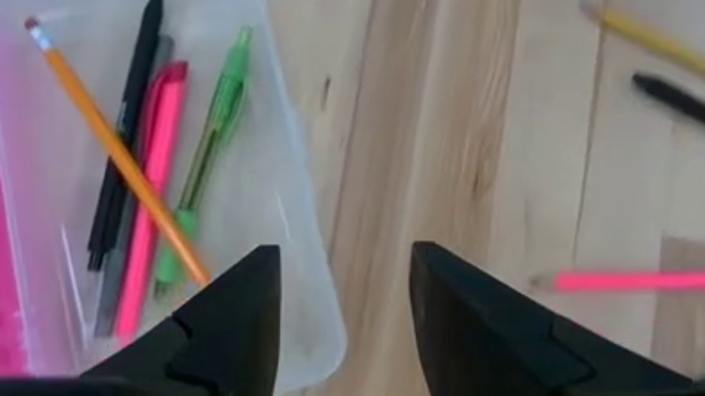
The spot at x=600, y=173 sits 12 inches from the camera.
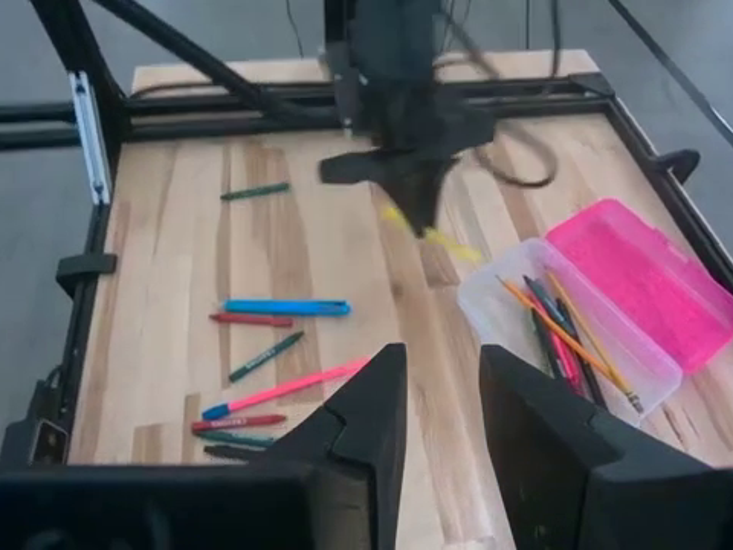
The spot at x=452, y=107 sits 16 inches from the camera.
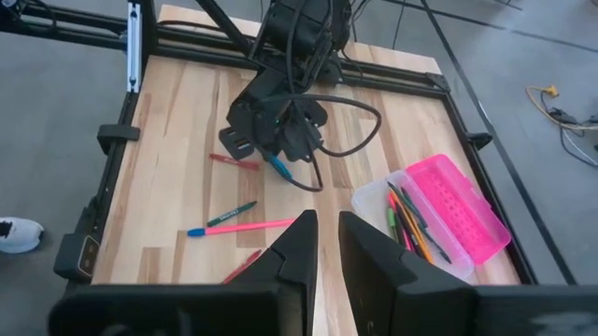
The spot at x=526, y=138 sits 96 inches from the camera.
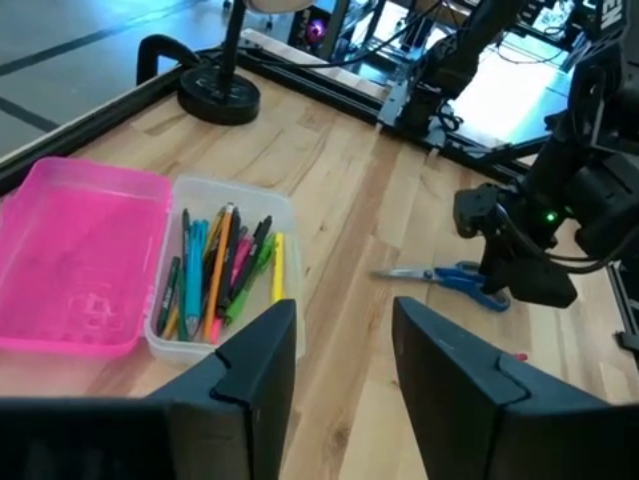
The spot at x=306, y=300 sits 18 inches from the camera.
